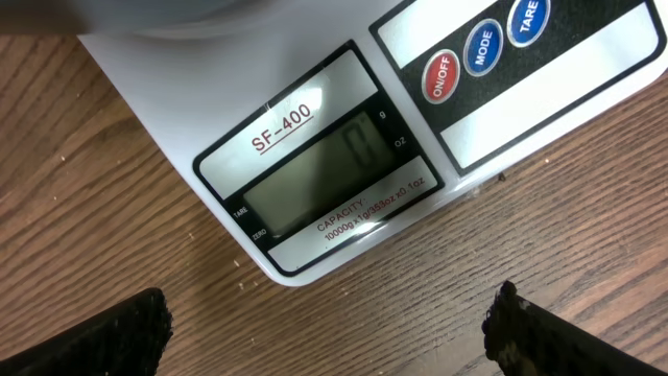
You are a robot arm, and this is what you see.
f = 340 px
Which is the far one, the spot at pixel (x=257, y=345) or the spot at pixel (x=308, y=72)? That would be the spot at pixel (x=257, y=345).
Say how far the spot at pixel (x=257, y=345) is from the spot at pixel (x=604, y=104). About 6.4 inches, straight-line.
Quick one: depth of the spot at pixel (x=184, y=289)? 6.0 inches or so.
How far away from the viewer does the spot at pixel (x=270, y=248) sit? Close to 4.9 inches.
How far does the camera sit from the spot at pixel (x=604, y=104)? The camera is 4.1 inches from the spot at pixel (x=604, y=104).
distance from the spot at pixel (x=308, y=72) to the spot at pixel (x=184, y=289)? That's roughly 4.4 inches.
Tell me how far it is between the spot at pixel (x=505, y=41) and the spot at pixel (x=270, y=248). It comes to 4.0 inches.
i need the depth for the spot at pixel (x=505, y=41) Approximately 3.9 inches.
